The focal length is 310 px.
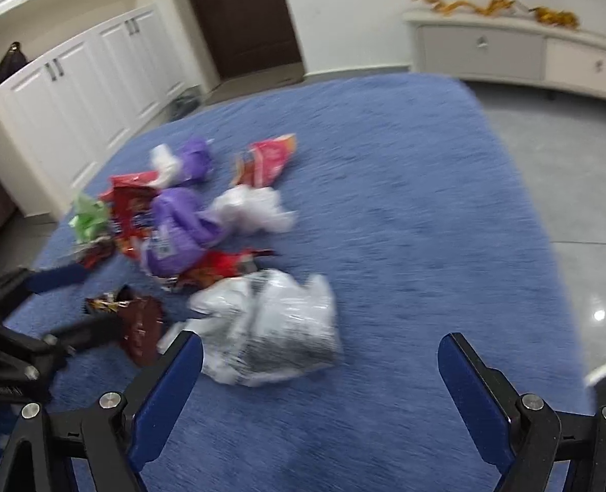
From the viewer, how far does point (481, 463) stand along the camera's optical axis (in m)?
0.10

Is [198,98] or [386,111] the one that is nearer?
[386,111]

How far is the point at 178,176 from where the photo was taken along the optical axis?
28.3cm

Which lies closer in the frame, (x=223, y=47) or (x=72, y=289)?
(x=72, y=289)

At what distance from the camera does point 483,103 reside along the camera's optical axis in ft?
4.08

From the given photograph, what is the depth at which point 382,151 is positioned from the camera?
255mm

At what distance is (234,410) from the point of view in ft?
0.46

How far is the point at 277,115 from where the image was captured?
0.35m

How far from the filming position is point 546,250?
6.10 inches

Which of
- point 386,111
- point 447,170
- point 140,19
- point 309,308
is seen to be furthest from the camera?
point 140,19

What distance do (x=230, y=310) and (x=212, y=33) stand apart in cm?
272.6

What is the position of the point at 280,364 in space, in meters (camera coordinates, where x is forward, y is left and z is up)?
(0.141, 0.011, -0.056)

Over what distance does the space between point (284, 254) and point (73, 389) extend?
0.18 m

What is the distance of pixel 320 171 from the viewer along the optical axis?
0.26 metres

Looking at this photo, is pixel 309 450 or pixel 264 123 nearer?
pixel 309 450

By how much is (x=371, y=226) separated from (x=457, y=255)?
0.194 feet

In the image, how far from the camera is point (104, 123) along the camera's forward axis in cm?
160.5

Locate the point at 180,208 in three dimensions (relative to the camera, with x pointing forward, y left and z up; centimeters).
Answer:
(19.0, 7.8, 2.4)

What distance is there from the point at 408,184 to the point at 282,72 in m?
2.27

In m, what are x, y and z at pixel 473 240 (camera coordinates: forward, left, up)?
(0.174, -0.104, 0.004)

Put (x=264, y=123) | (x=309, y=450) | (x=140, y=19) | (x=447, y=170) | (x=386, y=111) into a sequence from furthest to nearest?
(x=140, y=19) → (x=264, y=123) → (x=386, y=111) → (x=447, y=170) → (x=309, y=450)

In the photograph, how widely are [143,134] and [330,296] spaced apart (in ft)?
1.48

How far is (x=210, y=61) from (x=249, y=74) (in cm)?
38.5
